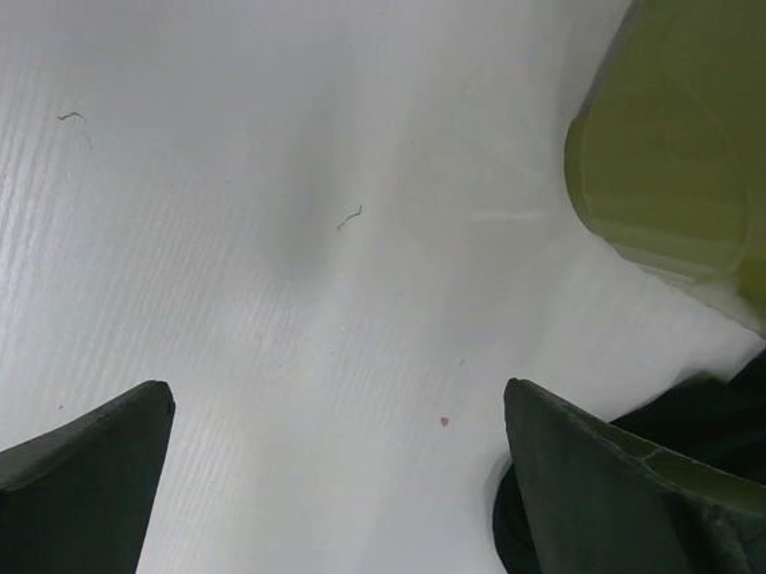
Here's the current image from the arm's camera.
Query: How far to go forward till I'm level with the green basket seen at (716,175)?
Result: roughly 93 mm
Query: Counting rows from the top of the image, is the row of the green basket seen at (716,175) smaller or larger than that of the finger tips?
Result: smaller
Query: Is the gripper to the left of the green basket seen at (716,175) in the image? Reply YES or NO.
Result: YES
